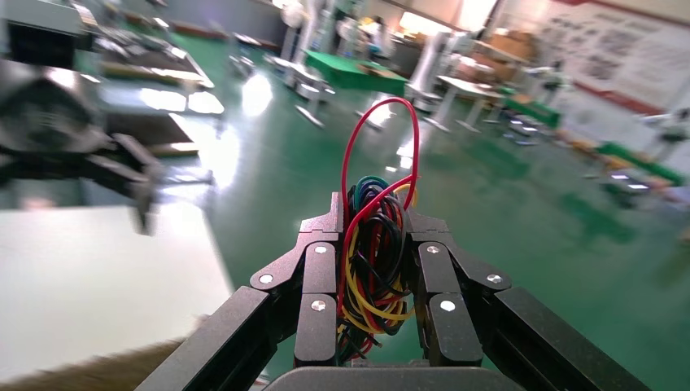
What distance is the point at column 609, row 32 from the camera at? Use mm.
Roughly 5942 mm.
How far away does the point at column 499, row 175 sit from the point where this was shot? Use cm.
Its depth is about 453.7 cm.
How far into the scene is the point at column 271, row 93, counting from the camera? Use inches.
About 171.0 in from the camera.
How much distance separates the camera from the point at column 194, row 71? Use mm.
Around 1791 mm.
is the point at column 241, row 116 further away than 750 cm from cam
Nope.
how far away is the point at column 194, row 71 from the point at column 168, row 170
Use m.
0.532 m
